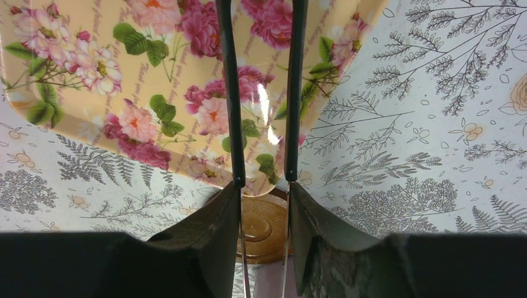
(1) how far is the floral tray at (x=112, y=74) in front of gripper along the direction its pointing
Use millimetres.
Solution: Roughly 86 mm ahead of the tips.
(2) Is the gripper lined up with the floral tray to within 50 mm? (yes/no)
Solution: No.
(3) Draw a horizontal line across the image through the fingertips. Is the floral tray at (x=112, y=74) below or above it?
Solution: The floral tray at (x=112, y=74) appears above the fingertips in the image.
